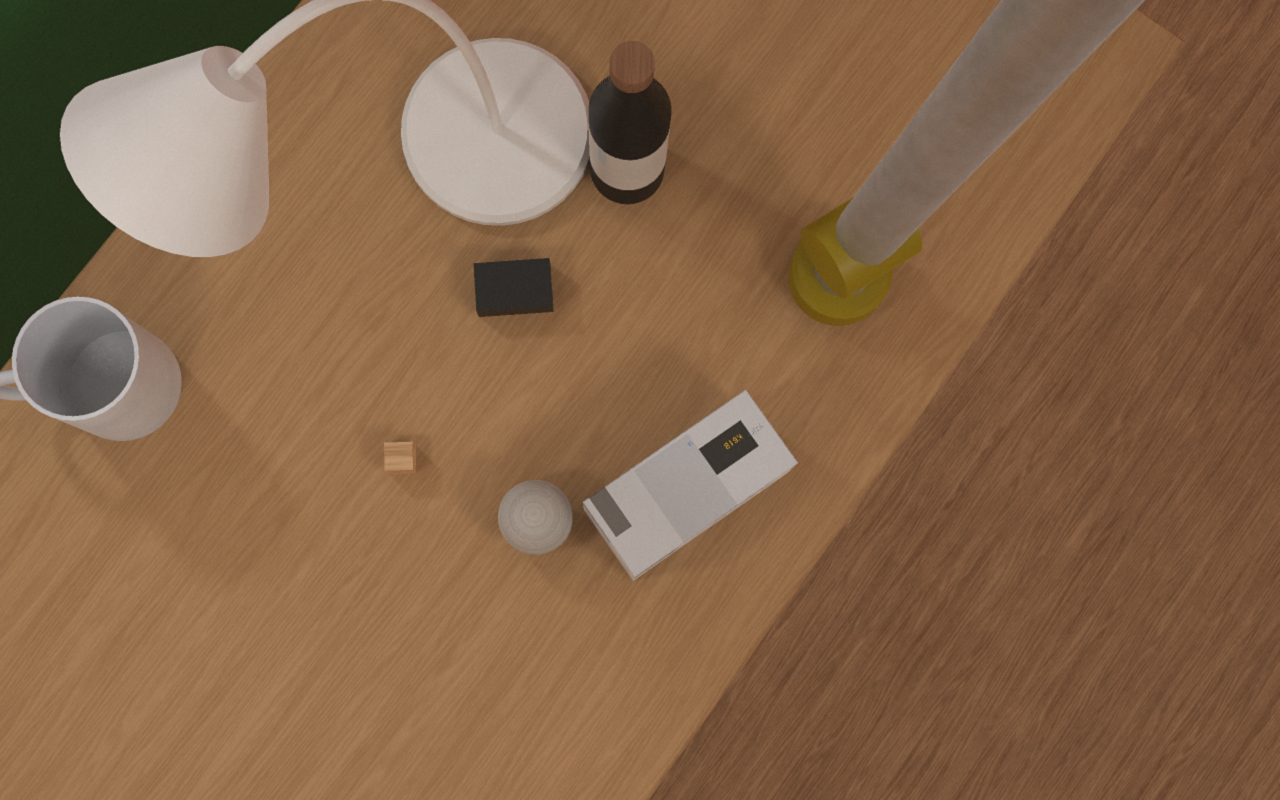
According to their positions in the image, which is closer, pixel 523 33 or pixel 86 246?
pixel 523 33

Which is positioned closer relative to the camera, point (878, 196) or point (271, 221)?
point (878, 196)

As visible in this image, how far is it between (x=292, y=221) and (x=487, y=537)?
298mm

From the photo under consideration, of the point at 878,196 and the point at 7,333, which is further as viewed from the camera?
the point at 7,333

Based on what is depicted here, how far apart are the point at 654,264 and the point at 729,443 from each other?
0.585 ft

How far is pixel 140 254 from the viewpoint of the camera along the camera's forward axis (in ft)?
4.039

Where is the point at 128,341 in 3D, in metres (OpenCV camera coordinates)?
(-0.401, -0.046, 1.216)

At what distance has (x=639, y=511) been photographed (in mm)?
1134

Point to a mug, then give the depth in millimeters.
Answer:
(93,370), 1212 millimeters

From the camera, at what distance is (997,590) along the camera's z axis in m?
2.042

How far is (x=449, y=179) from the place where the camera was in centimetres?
122.8

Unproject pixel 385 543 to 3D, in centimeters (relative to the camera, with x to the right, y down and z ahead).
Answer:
(-19.7, 11.1, 120.0)

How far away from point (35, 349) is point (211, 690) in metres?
0.286

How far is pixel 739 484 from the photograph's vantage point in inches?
44.84

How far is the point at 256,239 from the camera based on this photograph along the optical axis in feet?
4.052

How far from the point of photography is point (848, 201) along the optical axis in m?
1.113

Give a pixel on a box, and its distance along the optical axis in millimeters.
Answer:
(689, 484), 1138 millimeters

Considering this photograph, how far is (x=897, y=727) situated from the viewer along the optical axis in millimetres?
2011

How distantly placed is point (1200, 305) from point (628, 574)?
4.004ft
